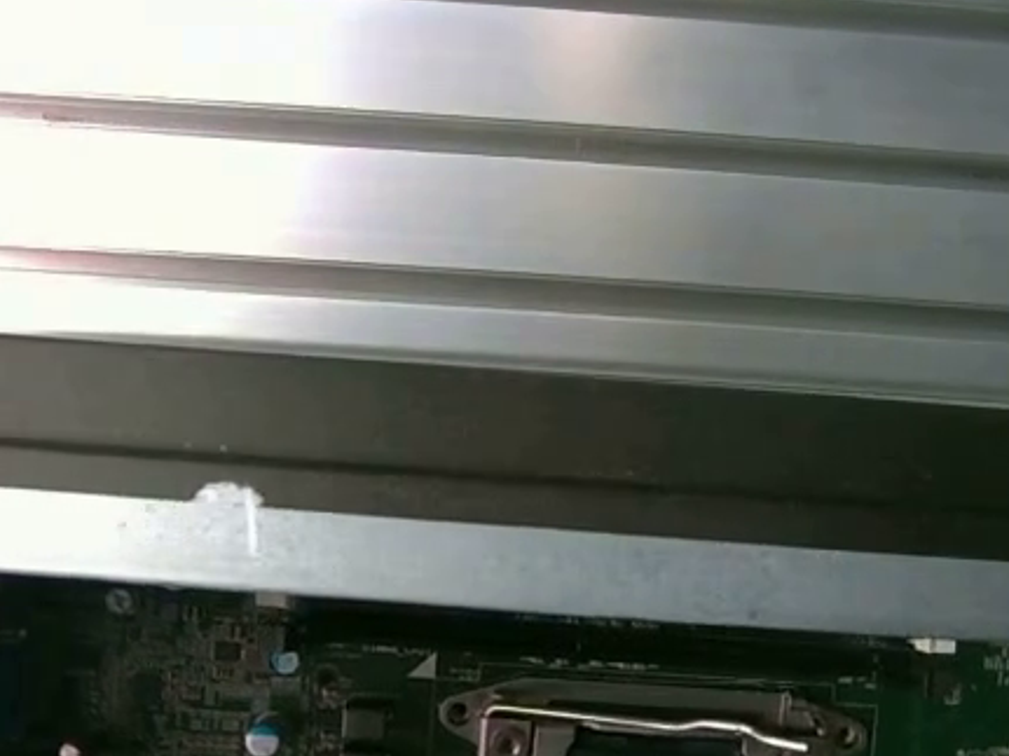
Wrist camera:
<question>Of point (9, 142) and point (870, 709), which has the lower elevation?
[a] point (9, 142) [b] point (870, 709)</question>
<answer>a</answer>
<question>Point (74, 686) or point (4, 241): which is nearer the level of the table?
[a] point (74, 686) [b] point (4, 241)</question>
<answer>b</answer>
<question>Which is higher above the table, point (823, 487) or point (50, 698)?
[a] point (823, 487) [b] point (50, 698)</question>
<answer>a</answer>
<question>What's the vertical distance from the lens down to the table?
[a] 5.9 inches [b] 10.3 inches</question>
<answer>b</answer>
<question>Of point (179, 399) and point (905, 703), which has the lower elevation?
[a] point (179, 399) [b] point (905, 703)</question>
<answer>b</answer>
